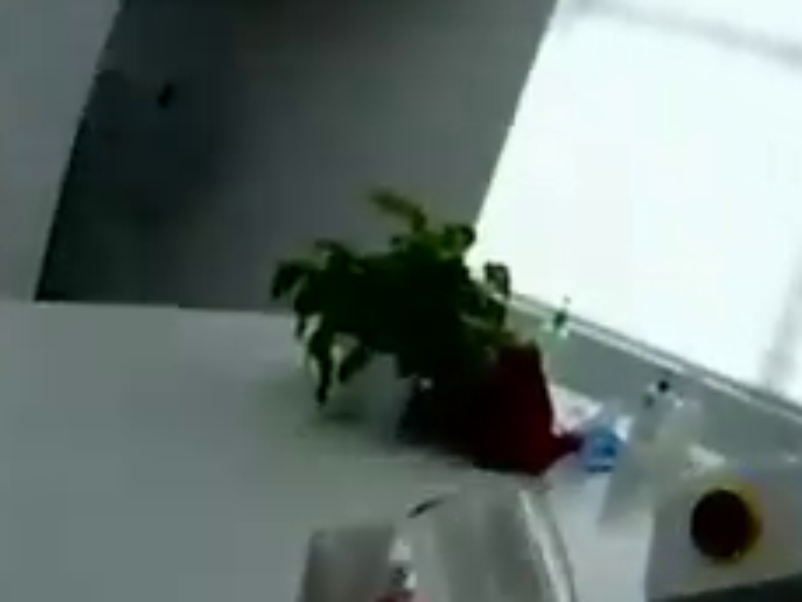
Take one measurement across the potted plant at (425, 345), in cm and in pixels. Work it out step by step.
True size: about 33.4 cm
Endpoints: (317, 394), (508, 308)
Apparent size = sqrt((508 - 317)^2 + (394 - 308)^2) = 209 px
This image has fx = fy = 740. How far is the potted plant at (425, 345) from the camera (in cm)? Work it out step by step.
Depth = focal length * true size / apparent size = 740 * 33.4 / 209 = 118.3 cm
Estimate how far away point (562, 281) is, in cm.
260.4
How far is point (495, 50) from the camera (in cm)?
258.5
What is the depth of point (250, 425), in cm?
98.6
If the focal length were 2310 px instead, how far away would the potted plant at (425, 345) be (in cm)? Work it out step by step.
Depth = focal length * true size / apparent size = 2310 * 33.4 / 209 = 369.2 cm
